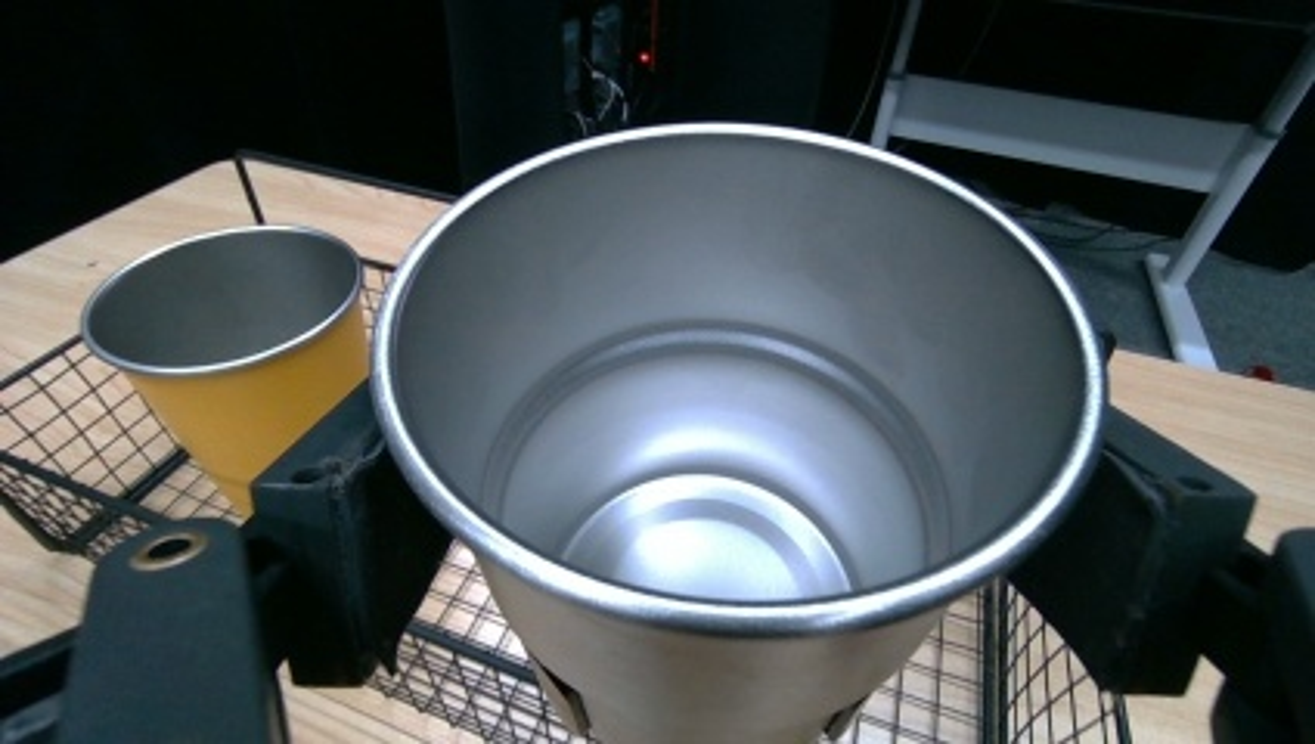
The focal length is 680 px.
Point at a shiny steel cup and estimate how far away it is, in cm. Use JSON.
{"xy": [699, 454], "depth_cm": 12.1}
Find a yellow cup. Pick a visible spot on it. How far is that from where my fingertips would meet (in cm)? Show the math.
Where the fingertips would meet: at (709, 411), depth ≈ 11.2 cm
Yellow cup: at (224, 320), depth ≈ 26.6 cm
Ahead = object depth - fingertip depth = 26.6 - 11.2 = 15.4 cm
Right of the fingertips ≈ -18.0 cm
Down from the fingertips ≈ -2.7 cm
Total distance = sqrt(ahead^2 + right^2 + down^2) = sqrt(15.4^2 + (-18.0)^2 + (-2.7)^2) = 23.8 cm
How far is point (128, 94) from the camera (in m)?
0.95
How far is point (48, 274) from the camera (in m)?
0.43
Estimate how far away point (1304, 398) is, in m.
0.37
